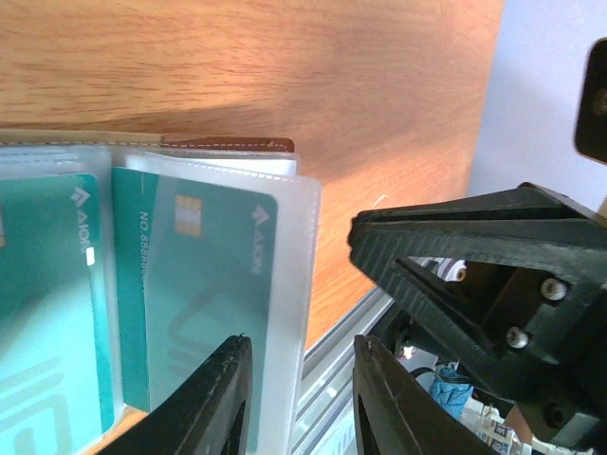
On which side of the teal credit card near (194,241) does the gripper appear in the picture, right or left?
Right
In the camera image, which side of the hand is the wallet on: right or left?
Left
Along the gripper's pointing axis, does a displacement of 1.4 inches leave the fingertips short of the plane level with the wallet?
No
